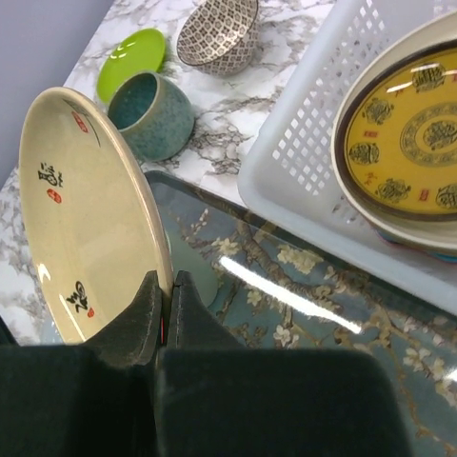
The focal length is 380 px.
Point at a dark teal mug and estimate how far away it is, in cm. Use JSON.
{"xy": [149, 109], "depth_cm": 44.5}
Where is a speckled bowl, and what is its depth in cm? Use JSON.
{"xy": [217, 42], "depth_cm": 52.2}
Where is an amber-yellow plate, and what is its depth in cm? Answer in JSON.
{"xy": [411, 142], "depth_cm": 28.9}
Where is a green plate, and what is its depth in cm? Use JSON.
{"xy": [141, 52], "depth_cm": 64.4}
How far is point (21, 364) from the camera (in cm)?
3.3
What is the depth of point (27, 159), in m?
0.21
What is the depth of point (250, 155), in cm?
31.1
